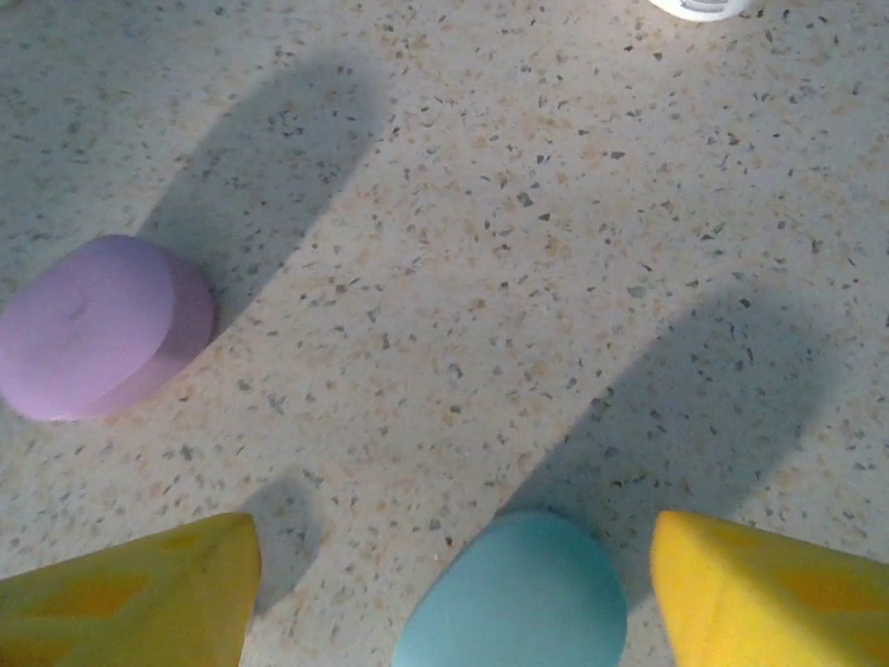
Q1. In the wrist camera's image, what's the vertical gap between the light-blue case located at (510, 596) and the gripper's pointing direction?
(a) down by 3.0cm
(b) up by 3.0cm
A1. (a)

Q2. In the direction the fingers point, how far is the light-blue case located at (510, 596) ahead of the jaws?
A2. 1.3cm

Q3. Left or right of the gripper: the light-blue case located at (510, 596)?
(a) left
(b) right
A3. (b)

